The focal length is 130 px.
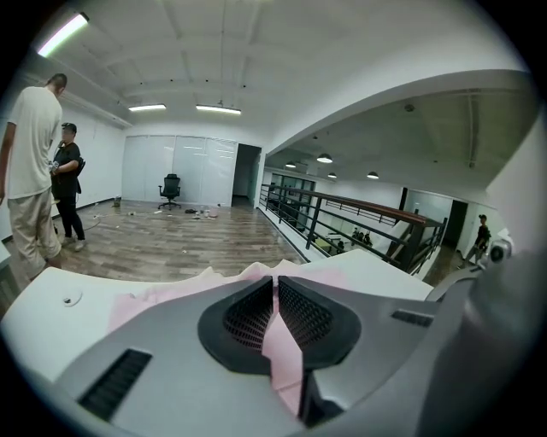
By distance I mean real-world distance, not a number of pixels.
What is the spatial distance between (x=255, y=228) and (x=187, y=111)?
15.858ft

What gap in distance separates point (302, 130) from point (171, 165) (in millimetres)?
4427

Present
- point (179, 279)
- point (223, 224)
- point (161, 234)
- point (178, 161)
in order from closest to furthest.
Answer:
point (179, 279) → point (161, 234) → point (223, 224) → point (178, 161)

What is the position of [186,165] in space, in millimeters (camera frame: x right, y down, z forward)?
(-3089, -1765, 3891)

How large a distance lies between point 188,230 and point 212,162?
3.064 metres

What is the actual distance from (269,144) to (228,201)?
2.646m

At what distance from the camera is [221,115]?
3762mm

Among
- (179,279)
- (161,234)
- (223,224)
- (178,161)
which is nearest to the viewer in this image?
(179,279)

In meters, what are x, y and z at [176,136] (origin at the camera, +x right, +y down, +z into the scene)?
(-3.460, -2.801, 3.501)

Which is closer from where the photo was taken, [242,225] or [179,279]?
[179,279]

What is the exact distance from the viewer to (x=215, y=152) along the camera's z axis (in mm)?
4155

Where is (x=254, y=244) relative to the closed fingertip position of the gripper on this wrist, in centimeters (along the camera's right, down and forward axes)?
(-34.3, 44.4, 200.7)

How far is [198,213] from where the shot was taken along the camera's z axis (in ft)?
10.533

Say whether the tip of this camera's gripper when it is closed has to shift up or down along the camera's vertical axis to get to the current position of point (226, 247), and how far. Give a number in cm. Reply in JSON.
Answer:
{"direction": "down", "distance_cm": 44.1}

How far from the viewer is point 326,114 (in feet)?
5.347

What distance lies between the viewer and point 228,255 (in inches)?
65.92

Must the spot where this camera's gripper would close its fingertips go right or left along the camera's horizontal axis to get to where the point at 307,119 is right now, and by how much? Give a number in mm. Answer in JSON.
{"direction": "right", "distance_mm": 637}

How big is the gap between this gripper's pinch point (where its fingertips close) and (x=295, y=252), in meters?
2.066

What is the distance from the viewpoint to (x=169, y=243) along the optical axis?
1.593 metres

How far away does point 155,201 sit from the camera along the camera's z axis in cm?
370.2

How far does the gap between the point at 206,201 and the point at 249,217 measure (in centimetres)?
197.8

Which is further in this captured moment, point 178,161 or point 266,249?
point 178,161

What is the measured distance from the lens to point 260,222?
3.391m

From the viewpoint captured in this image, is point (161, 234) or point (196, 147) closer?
point (161, 234)

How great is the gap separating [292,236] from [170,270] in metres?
2.037

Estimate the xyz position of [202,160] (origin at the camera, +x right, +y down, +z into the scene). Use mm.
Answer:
(-2535, -1961, 4058)

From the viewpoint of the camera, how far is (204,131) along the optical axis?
12.391 feet
